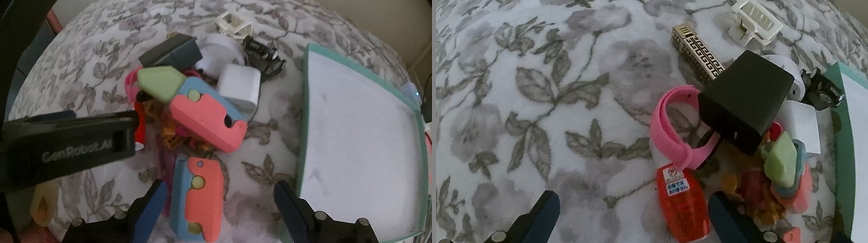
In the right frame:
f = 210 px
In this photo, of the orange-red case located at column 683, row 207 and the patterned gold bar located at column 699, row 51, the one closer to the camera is the orange-red case.
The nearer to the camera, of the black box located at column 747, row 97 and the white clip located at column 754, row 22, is the black box.
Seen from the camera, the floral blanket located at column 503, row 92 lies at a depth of 0.15 meters.
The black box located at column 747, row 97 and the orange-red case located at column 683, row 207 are 0.07 meters apart.
